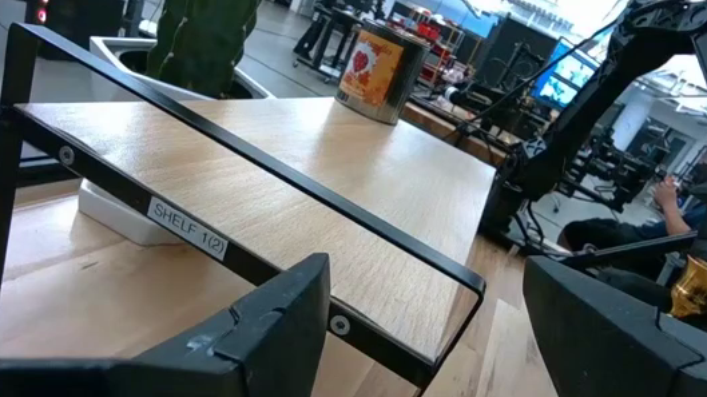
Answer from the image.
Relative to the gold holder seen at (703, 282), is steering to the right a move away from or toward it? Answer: toward
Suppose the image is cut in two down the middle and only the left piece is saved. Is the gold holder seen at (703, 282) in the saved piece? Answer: no
